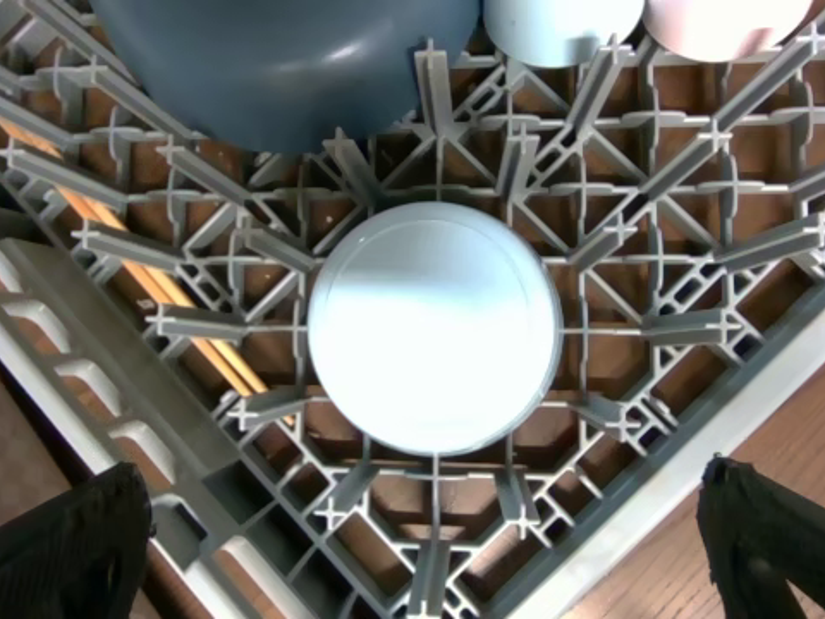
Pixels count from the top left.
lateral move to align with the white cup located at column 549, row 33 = 0.060 metres to the right
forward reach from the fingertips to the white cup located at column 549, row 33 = 0.205 metres
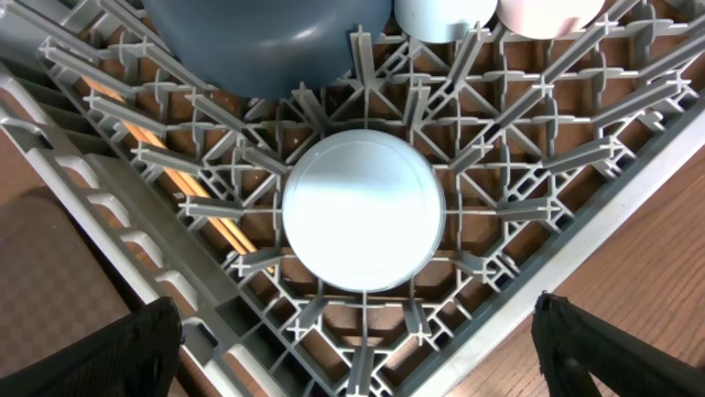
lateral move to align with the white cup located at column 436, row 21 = 0.060 metres to the right
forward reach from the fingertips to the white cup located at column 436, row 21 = 0.205 metres
